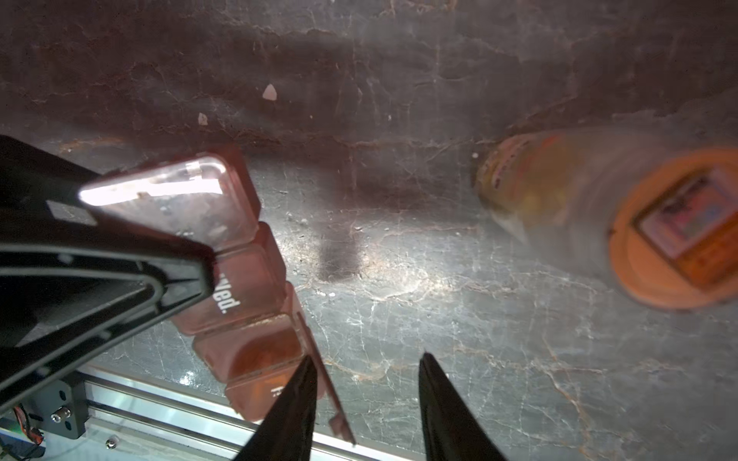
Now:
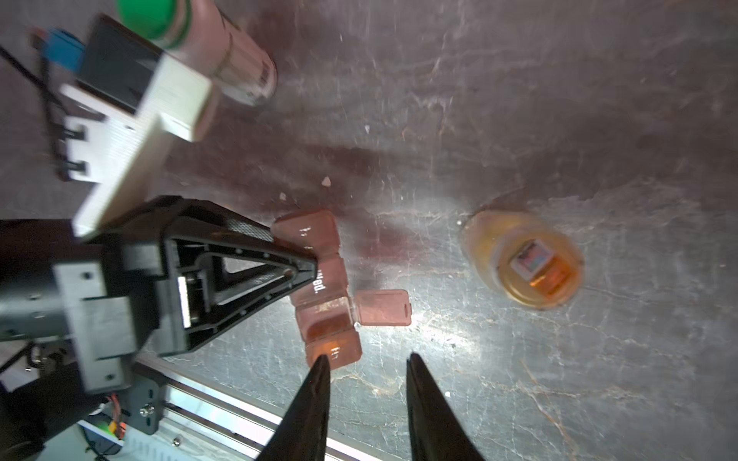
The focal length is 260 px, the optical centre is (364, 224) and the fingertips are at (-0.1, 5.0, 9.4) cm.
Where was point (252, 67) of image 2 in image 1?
out of view
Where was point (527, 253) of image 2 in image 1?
[686, 201]
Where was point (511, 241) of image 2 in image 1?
[637, 177]
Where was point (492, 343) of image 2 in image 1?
[507, 316]
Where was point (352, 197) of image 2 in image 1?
[313, 118]
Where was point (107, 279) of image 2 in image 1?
out of view
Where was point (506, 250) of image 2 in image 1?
[626, 196]
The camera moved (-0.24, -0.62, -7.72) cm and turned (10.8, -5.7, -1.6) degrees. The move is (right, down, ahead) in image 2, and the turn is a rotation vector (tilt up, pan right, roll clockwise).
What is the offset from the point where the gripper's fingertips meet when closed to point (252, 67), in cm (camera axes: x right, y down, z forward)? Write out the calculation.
Match in image 1: out of view, so can't triangulate
Estimated depth ≈ 21.5 cm
Right of the camera ≈ -9.3 cm
Down from the camera ≈ -12.2 cm
Offset = (right, down, depth) - fingertips = (-9.3, -12.2, 21.5) - (-0.1, 5.0, 9.4) = (-9.2, -17.2, 12.1) cm
Would the fingertips close on that exact spot? no
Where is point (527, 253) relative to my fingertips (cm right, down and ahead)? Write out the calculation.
Match in image 1: (686, 201)
Lens distortion: small
Without the rotation = (686, 201) rotated by (-10.8, 5.7, 1.6) degrees = (763, 261)
Disparity in x = 763 - 527 = 236 px
Pixels from centre = 763 - 364 = 399 px
Depth = (focal length · move right - pixels from centre · move ahead) / disparity = (260 · (-0.24) - 399 · (-7.72)) / 236 = (-62.4 - (-3080.28)) / 236 = 3017.88 / 236 = 12.8 cm
Right of the camera = (x - centre x) · depth / focal length = (527 - 364) · 12.8 / 260 = 8.0 cm
Down from the camera = (y - centre y) · depth / focal length = (253 - 224) · 12.8 / 260 = 1.4 cm
Offset = (right, down, depth) - fingertips = (8.0, 1.4, 12.8) - (-0.1, 5.0, 9.4) = (8.1, -3.6, 3.4) cm
Would the fingertips close on that exact spot? no
